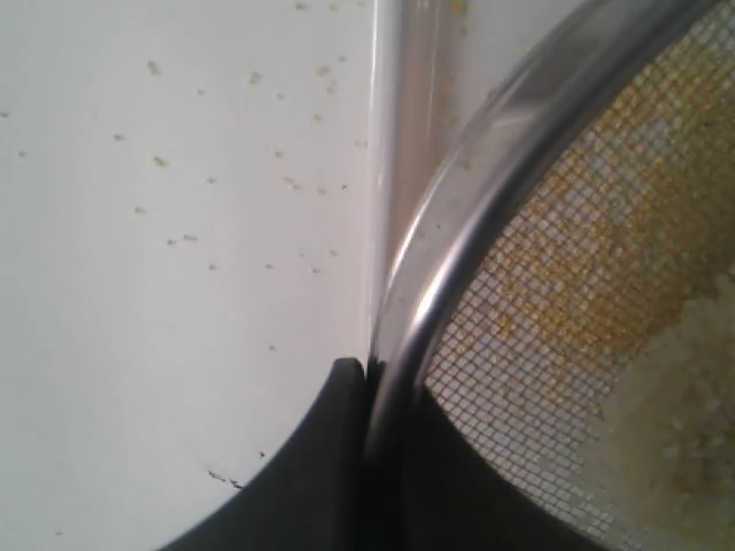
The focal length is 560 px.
Need the farther of the surface at (420, 499) and the surface at (385, 276) from the camera. the surface at (385, 276)
Identify whichever of the surface at (80, 467) and the surface at (141, 155) lies farther from the camera. the surface at (80, 467)
Is the surface at (422, 63) set back farther from the camera than the surface at (122, 396)? Reply YES or NO. NO
Depth estimate for the surface at (386, 53), please. approximately 155 millimetres
How far from the surface at (386, 53) is the surface at (141, 155)? approximately 76 millimetres
Checking: how far is the surface at (80, 467) from the surface at (422, 63)? approximately 175 millimetres
